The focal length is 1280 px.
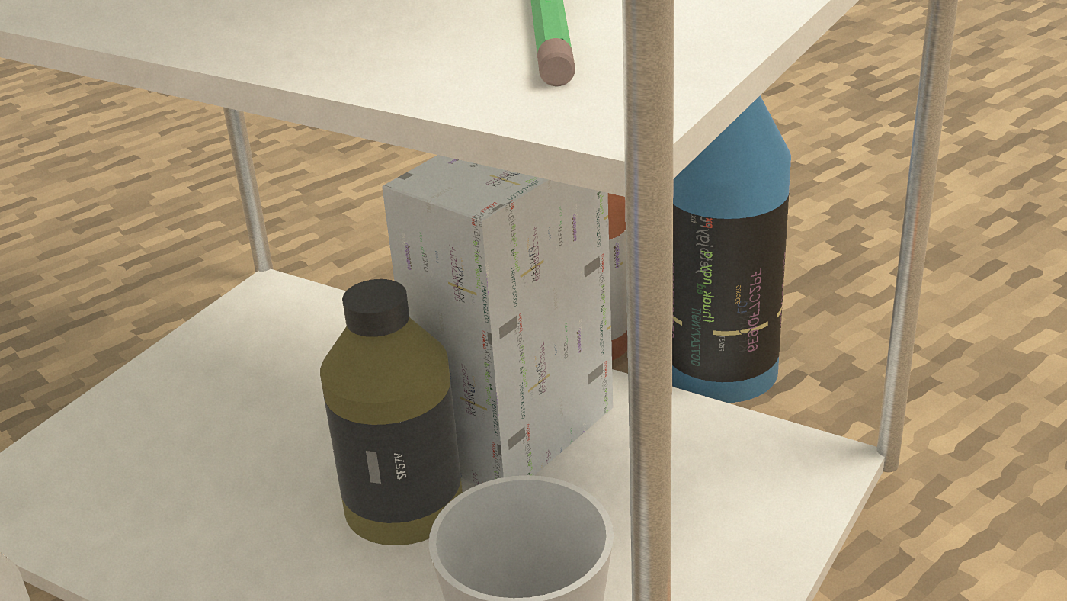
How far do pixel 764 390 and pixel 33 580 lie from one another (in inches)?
16.06

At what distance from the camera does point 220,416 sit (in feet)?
2.424

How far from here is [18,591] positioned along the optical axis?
0.444 m

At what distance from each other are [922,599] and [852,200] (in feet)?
1.307

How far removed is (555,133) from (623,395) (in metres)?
0.408

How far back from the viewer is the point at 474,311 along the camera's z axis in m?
0.609

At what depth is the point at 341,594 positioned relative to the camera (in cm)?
61.4

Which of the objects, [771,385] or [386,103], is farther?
[771,385]

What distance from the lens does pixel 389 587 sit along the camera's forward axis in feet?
2.021

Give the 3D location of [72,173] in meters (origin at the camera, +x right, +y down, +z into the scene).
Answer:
(-0.376, -0.103, 1.045)

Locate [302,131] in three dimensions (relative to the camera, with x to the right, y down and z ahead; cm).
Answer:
(-19.6, -14.4, 109.1)

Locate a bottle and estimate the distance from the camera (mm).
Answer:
[731, 261], 690 mm

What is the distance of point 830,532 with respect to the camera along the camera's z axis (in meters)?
0.632

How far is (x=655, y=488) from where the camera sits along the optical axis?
37.2 cm

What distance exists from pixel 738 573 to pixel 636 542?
0.794ft

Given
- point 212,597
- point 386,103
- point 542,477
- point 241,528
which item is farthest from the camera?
point 241,528

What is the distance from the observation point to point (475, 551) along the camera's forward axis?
1.830 ft

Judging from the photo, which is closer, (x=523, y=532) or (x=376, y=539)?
(x=523, y=532)
